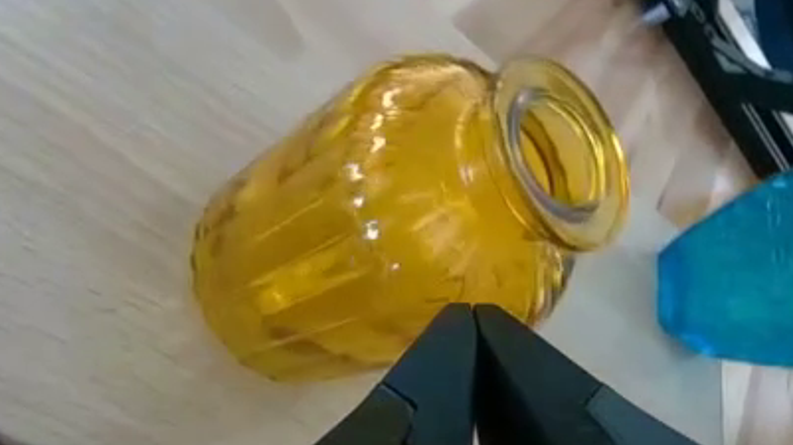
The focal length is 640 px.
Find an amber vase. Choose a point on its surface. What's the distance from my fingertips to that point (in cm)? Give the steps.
Where the fingertips would meet: at (481, 332), depth ~ 11.0 cm
Amber vase: at (378, 236), depth ~ 11.6 cm
Forward = object depth - fingertip depth = 11.6 - 11.0 = 0.6 cm
Right of the fingertips ~ -1.8 cm
Down from the fingertips ~ -1.6 cm
Total distance = sqrt(forward**2 + right**2 + down**2) = sqrt(0.6**2 + (-1.8)**2 + (-1.6)**2) = 2.5 cm
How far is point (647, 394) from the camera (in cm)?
27.3
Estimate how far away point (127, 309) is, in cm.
15.0
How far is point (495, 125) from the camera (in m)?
0.116
